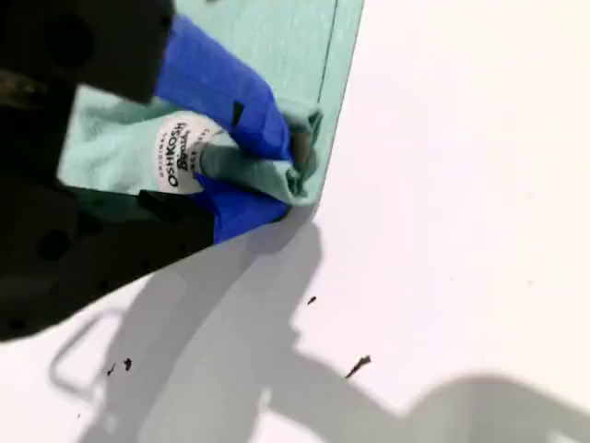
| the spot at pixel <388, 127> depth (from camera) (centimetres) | 11.6 |
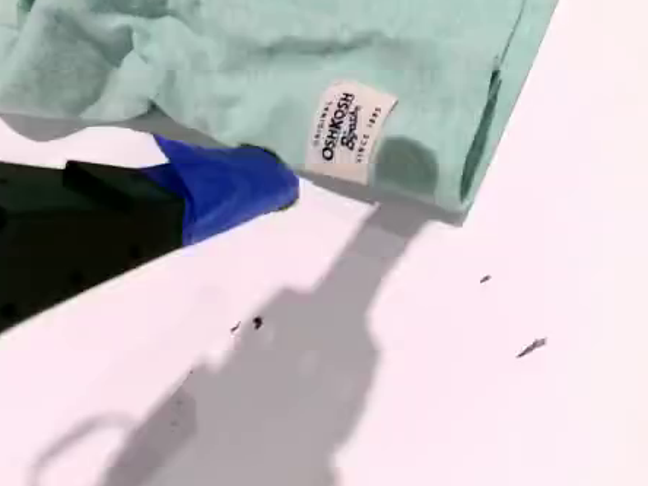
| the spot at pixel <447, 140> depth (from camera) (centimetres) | 15.0 |
